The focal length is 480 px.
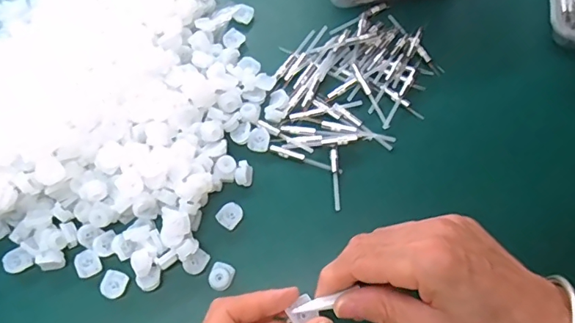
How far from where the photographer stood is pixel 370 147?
0.388m

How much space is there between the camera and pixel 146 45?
15.69 inches

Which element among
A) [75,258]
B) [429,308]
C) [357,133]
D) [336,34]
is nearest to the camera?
[429,308]

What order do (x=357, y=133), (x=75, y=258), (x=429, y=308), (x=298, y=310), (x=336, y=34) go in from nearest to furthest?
(x=429, y=308) → (x=298, y=310) → (x=75, y=258) → (x=357, y=133) → (x=336, y=34)

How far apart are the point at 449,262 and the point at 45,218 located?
0.932 feet

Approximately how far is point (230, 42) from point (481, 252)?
28.2 centimetres

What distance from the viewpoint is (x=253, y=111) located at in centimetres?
39.4

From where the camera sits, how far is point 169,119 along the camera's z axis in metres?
0.367

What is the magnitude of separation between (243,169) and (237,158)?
1.6 cm

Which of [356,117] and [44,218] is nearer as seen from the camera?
[44,218]

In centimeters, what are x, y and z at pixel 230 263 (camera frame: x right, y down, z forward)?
(-4.2, 7.6, 35.5)

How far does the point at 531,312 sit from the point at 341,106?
0.218 metres

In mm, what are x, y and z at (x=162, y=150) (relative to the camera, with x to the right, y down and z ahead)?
(-94, -8, 360)

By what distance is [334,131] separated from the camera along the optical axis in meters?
0.388

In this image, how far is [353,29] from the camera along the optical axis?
42.9cm

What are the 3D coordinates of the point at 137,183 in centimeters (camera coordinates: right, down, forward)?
(-10.8, 1.6, 34.5)

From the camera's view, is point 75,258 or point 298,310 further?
point 75,258

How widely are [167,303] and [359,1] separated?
30.8 cm

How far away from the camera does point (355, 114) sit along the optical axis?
0.397 meters

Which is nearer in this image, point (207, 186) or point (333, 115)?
point (207, 186)

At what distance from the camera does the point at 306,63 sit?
417mm

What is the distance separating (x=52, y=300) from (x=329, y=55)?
0.288m

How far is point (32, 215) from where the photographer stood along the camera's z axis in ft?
1.165
